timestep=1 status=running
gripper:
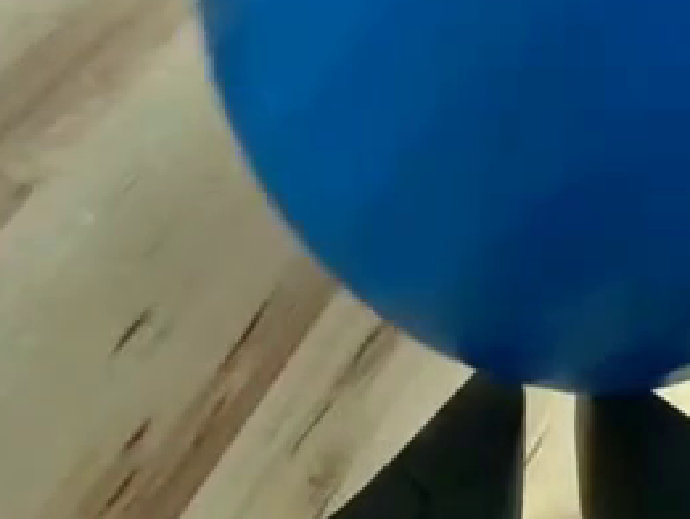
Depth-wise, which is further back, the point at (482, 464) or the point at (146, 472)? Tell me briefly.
The point at (146, 472) is further.

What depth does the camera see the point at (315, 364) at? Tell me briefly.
Looks like 145 mm.

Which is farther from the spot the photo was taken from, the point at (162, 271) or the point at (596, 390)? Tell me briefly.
The point at (162, 271) is deeper.

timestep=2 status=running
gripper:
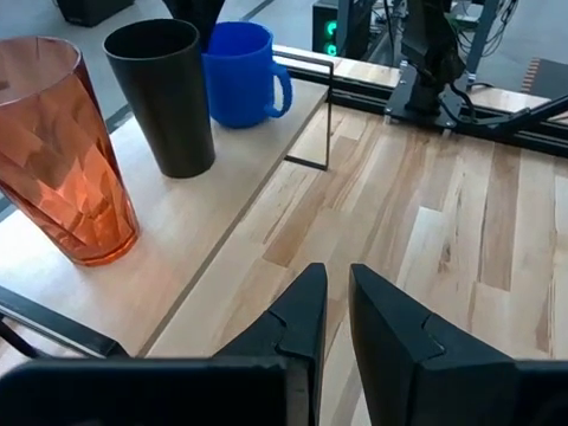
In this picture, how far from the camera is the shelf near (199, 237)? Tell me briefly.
347 mm.

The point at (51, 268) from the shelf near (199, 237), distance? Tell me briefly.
Approximately 122 mm.

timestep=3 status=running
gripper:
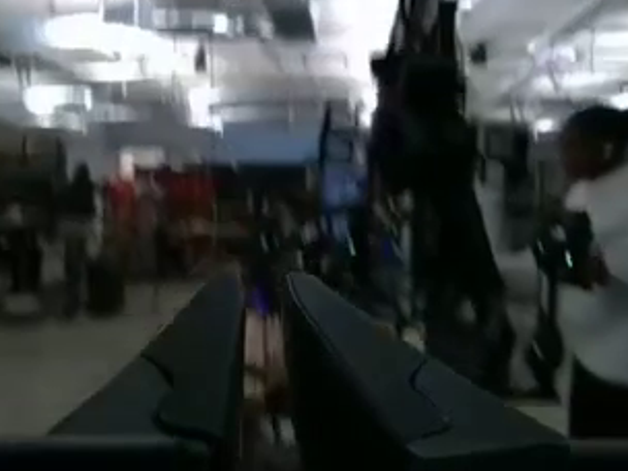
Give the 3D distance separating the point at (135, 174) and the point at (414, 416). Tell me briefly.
The distance is about 4741 mm.

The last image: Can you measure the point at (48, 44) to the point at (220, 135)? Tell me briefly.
Around 1425 mm, point to point.

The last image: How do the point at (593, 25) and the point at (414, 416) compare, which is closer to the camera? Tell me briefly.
The point at (414, 416), it seems.

